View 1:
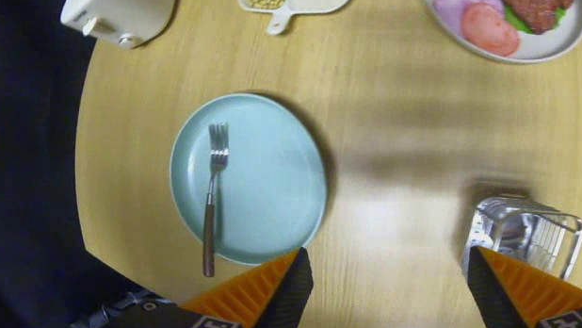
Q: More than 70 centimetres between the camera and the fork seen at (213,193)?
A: no
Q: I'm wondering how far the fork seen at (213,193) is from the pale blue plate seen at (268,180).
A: 7.8 centimetres
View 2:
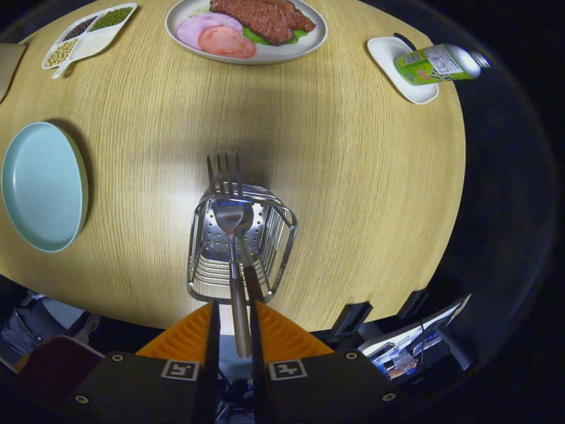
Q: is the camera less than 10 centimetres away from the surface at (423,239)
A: no
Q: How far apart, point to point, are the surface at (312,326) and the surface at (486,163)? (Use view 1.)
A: 30.7 centimetres
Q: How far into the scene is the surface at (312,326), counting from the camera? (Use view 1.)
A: 34.5 centimetres
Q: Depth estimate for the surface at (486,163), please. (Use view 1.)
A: 26.1 centimetres
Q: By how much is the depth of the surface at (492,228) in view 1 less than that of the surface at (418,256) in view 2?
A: 15.1 centimetres
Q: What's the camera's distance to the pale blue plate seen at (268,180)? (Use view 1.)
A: 34.4 centimetres
